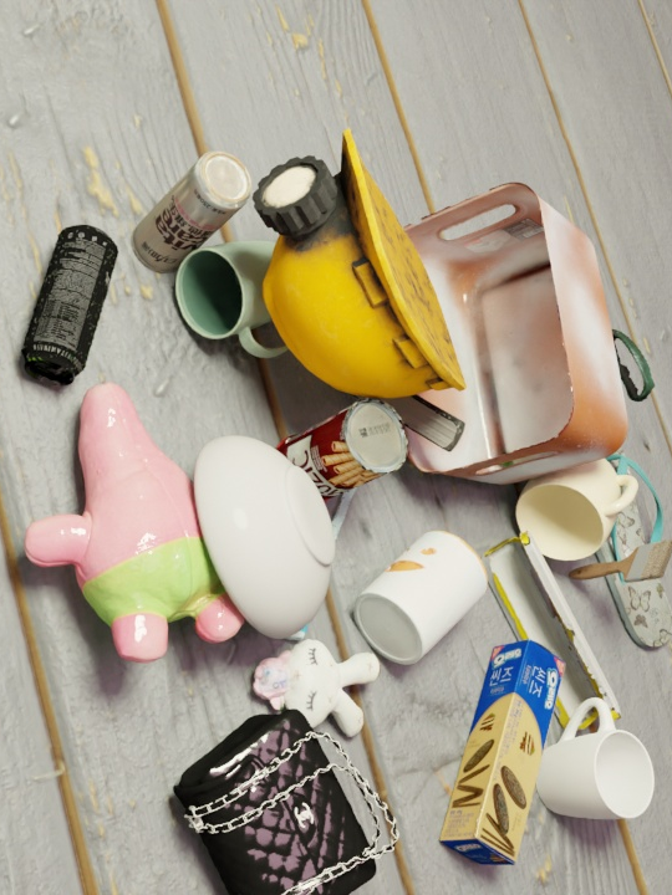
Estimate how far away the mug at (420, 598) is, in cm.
105.9
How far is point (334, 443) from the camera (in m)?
0.991
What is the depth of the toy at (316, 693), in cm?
99.4
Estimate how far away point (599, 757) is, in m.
1.076
